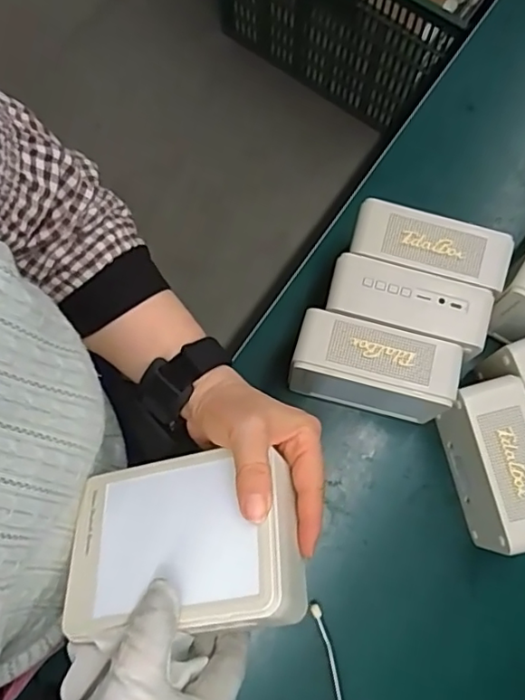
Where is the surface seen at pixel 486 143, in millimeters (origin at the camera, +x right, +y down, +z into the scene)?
(255, -231, 634)

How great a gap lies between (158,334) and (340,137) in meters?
1.323

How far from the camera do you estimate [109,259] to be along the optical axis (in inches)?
14.58

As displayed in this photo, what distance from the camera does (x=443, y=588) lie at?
516mm

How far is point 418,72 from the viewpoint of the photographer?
1.289 meters

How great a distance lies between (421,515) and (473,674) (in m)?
0.146

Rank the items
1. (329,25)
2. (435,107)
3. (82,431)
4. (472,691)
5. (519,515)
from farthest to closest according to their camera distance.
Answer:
(329,25) > (435,107) > (472,691) > (519,515) > (82,431)

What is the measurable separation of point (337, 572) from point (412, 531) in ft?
0.270

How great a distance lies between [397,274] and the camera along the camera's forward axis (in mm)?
481

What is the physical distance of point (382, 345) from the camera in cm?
46.6

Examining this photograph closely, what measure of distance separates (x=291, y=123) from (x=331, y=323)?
128.6cm

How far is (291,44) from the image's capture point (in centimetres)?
149.3

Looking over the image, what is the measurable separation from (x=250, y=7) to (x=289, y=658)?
150.1cm

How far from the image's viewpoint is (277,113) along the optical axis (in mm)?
1623

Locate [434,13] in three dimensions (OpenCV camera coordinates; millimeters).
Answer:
(343, -657, 1120)

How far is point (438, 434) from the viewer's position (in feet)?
1.782

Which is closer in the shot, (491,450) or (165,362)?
(165,362)

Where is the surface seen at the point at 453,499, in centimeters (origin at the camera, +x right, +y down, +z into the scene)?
(18.8, 14.7, 53.8)

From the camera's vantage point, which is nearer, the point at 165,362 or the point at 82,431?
the point at 82,431

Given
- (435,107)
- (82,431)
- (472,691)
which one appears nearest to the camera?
(82,431)

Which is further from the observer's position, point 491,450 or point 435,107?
point 435,107

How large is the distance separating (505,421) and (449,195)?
0.290 meters

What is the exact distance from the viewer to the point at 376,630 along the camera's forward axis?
50.3 cm
